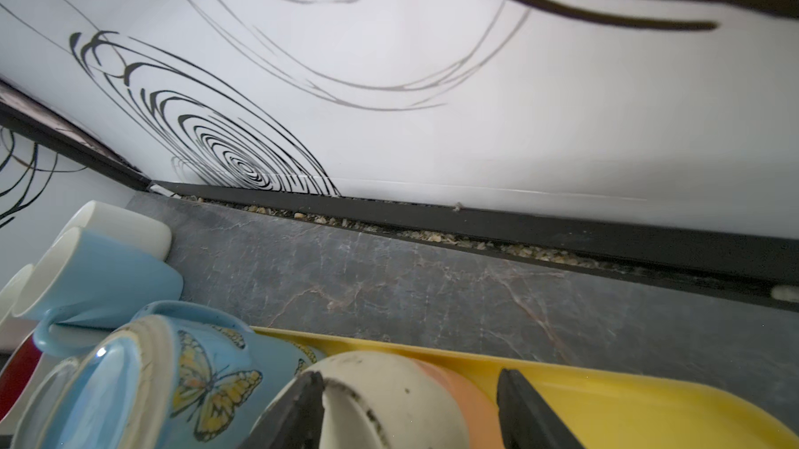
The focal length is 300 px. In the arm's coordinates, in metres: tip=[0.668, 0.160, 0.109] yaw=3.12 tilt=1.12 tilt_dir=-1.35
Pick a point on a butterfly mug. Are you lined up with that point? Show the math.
Butterfly mug: pixel (210, 384)
Where the gripper would land if lowered straight down: (417, 388)
Error right in the picture ≈ -0.088 m
Error up in the picture ≈ 0.004 m
Picture right, in the arm's axes = (cos(yaw), sin(yaw)) = (cos(3.12), sin(3.12)) = (-1.000, 0.022)
Picture up, in the arm's axes = (-sin(yaw), cos(yaw)) = (-0.022, -1.000)
Move = error right × picture right + error up × picture up = -0.088 × (-1.000, 0.022) + 0.004 × (-0.022, -1.000) = (0.088, -0.006) m
Target = tip + move = (0.668, 0.160) + (0.088, -0.006) = (0.756, 0.154) m
Distance to move = √(0.088² + (-0.006)²) = 0.088 m
Lined up (within 0.02 m)? 0.088 ≥ 0.02, so no
